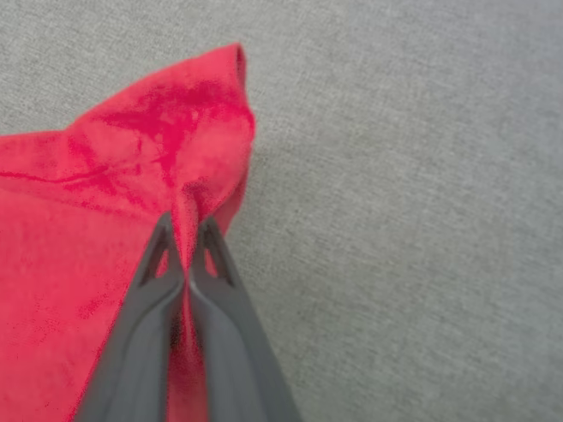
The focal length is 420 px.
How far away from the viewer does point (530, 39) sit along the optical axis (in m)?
0.234

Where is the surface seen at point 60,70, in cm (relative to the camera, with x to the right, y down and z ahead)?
(-10.6, -6.9, 18.5)

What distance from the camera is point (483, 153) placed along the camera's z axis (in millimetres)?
203

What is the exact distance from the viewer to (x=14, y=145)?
0.164 meters

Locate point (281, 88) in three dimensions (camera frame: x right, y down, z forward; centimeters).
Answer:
(0.0, -5.7, 19.9)

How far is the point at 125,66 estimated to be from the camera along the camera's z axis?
0.191 metres

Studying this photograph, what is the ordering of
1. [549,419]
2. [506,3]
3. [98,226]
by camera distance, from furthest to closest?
[506,3] → [549,419] → [98,226]

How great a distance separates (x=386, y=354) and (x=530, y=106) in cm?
13.4

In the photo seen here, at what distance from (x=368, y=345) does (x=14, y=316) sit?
0.130 m

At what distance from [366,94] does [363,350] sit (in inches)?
4.40

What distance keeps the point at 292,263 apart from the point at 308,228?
0.64 inches

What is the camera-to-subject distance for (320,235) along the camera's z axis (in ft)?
0.586

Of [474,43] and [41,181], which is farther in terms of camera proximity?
[474,43]

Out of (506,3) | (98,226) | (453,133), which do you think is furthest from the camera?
(506,3)

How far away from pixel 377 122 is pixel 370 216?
45 mm

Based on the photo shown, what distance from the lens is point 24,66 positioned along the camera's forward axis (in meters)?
0.183

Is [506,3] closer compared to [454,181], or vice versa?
[454,181]

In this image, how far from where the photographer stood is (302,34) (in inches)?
8.36

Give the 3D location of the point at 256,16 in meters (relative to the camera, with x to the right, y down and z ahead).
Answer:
(-0.012, -0.099, 0.212)

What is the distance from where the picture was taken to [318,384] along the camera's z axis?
162 millimetres

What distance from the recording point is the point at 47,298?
0.138m

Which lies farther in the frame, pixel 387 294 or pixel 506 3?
pixel 506 3
